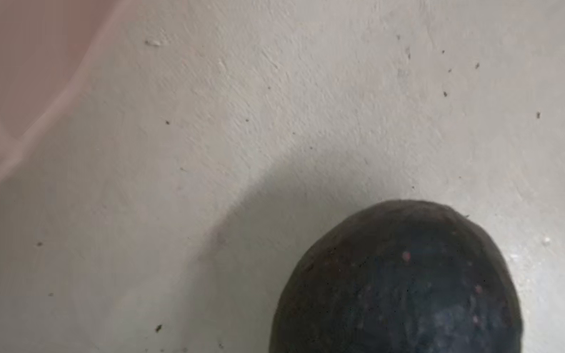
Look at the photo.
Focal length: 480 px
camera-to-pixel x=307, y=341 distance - 10.2 cm
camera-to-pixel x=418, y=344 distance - 9.1 cm
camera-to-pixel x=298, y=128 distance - 15.5 cm
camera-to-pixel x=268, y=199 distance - 15.3 cm
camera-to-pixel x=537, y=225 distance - 15.2 cm
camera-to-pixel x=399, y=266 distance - 9.7 cm
